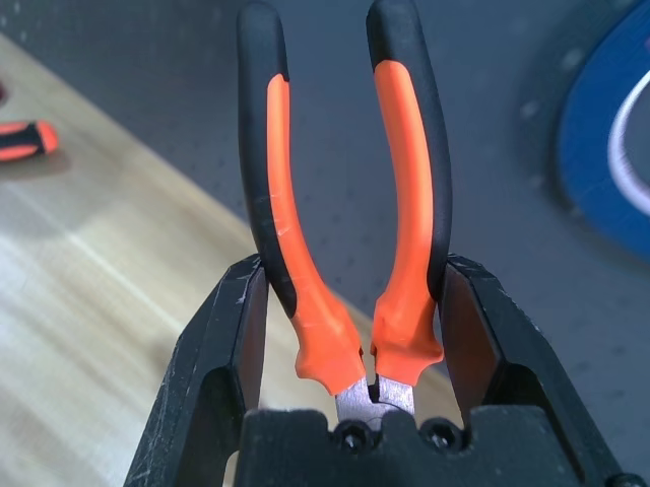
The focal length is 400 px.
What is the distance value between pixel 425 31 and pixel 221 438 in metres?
0.175

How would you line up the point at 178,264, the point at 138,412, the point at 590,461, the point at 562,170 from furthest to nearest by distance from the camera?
the point at 178,264, the point at 138,412, the point at 562,170, the point at 590,461

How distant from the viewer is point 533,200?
18.8cm

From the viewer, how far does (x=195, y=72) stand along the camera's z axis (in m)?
0.255

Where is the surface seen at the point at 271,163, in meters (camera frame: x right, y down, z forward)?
(-0.012, -0.019, 0.098)

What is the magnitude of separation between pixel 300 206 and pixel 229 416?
0.642ft

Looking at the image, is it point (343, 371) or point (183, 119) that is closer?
point (343, 371)

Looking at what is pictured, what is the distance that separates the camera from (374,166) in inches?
8.78

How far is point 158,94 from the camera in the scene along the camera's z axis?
28.3cm

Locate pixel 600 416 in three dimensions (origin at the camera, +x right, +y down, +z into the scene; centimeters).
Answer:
(16.0, 10.0, 23.0)

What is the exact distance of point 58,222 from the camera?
265mm

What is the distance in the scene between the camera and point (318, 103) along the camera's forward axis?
0.221 meters

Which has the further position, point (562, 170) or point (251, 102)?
point (562, 170)

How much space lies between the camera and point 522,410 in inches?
2.48

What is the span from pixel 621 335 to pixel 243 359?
0.204 meters

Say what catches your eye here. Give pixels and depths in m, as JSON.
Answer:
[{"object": "pliers", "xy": [409, 203], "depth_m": 0.099}]

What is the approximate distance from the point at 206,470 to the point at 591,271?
193 mm

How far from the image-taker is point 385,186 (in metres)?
0.226
